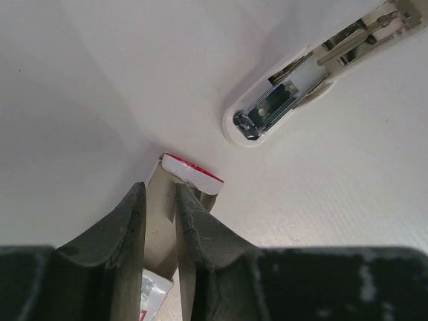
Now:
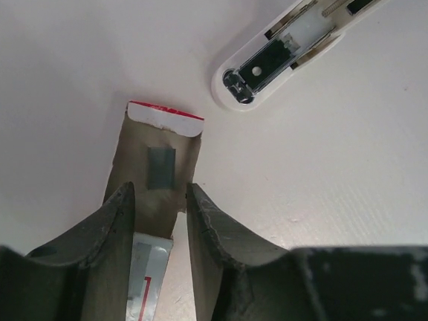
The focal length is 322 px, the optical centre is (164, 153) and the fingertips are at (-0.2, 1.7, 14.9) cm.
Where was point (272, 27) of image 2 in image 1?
[275, 73]
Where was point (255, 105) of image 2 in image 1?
[261, 142]
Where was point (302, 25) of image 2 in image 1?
[300, 72]
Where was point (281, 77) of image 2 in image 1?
[283, 117]
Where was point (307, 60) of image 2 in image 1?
[306, 103]
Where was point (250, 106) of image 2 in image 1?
[257, 142]
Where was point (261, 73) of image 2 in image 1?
[266, 114]
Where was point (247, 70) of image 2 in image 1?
[254, 112]
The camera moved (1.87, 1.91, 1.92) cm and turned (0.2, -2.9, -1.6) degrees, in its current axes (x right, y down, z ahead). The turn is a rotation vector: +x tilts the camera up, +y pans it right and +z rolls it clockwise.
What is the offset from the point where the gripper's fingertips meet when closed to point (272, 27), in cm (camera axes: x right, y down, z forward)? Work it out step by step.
Match in image 1: (275, 73)
Lens distortion: small
Corrected for the turn = (275, 73) rotated by (-0.2, 2.9, 1.6) degrees = (296, 76)
Disparity in y = 76 - 27 = 49 px
Pixels from centre = 76 - 153 = -77 px
Depth = (focal length * move down - pixels from centre * move ahead) / disparity = (322 * 1.91 - (-77) * 1.92) / 49 = (615.02 - (-147.84)) / 49 = 762.86 / 49 = 15.6 cm
Right of the camera = (x - centre x) * depth / focal length = (272 - 164) * 15.6 / 322 = 5.2 cm
Down from the camera = (y - centre y) * depth / focal length = (27 - 153) * 15.6 / 322 = -6.1 cm
From the fingertips = (right, down, depth) - fingertips = (5.2, -6.1, 15.6) - (-0.2, 1.7, 14.9) = (5.4, -7.8, 0.7) cm
Between the fingers? no
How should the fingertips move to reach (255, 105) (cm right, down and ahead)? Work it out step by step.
Match in image 1: (261, 142)
Lens distortion: small
Corrected for the turn = (261, 142) rotated by (-0.2, 2.9, 1.6) degrees = (279, 146)
Disparity in y = 146 - 105 = 41 px
Pixels from centre = 146 - 153 = -7 px
Depth = (focal length * move down - pixels from centre * move ahead) / disparity = (322 * 1.91 - (-7) * 1.92) / 41 = (615.02 - (-13.44)) / 41 = 628.46 / 41 = 15.3 cm
Right of the camera = (x - centre x) * depth / focal length = (255 - 164) * 15.3 / 322 = 4.3 cm
Down from the camera = (y - centre y) * depth / focal length = (105 - 153) * 15.3 / 322 = -2.3 cm
From the fingertips = (right, down, depth) - fingertips = (4.3, -2.3, 15.3) - (-0.2, 1.7, 14.9) = (4.5, -4.0, 0.4) cm
Between the fingers? no
